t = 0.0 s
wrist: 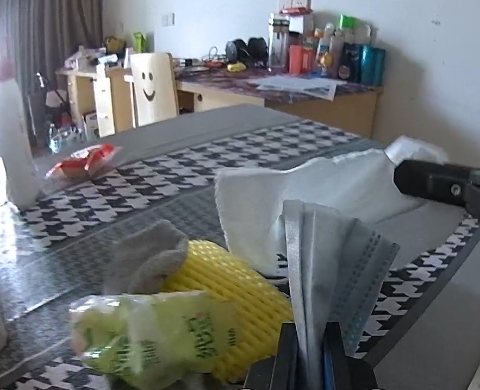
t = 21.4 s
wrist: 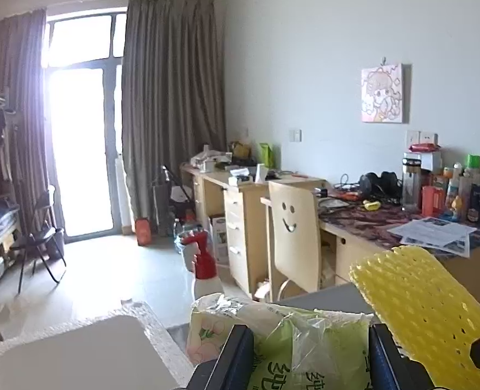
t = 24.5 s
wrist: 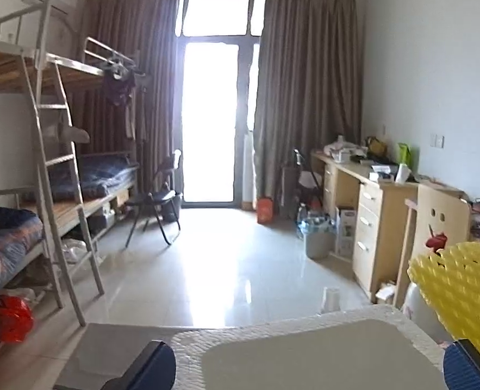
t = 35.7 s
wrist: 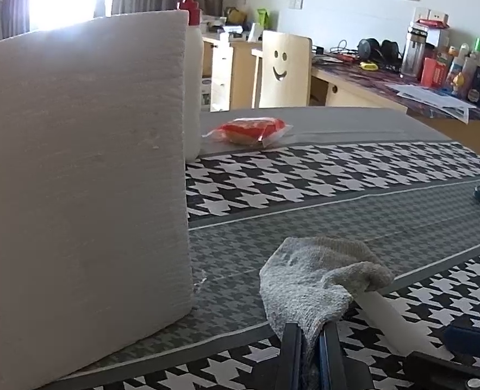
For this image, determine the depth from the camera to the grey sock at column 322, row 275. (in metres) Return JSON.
{"estimate_m": 0.153}

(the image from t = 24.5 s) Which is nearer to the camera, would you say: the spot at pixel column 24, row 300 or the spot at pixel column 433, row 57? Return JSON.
{"estimate": "spot at pixel column 24, row 300"}

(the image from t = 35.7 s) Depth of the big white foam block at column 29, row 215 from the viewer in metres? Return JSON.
{"estimate_m": 0.108}

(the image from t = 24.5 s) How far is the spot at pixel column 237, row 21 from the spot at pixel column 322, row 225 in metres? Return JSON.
{"estimate_m": 2.618}

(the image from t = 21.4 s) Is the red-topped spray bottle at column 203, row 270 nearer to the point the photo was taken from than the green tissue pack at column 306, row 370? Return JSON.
{"estimate": false}

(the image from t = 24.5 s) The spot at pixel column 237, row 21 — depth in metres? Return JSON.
{"estimate_m": 3.584}

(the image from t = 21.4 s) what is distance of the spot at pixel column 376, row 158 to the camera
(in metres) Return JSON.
{"estimate_m": 1.630}

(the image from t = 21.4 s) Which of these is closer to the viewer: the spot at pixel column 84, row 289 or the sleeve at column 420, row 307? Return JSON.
{"estimate": "sleeve at column 420, row 307"}

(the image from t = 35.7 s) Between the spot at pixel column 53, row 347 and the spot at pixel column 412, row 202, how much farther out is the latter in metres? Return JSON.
{"estimate_m": 0.173}

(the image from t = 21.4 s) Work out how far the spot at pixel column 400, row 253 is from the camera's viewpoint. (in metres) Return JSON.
{"estimate_m": 0.196}

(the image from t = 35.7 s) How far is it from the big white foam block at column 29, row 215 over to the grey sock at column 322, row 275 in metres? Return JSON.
{"estimate_m": 0.132}

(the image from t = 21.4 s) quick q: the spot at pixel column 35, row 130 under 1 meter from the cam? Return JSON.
{"estimate": false}

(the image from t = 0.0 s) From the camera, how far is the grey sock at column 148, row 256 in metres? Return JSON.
{"estimate_m": 0.196}

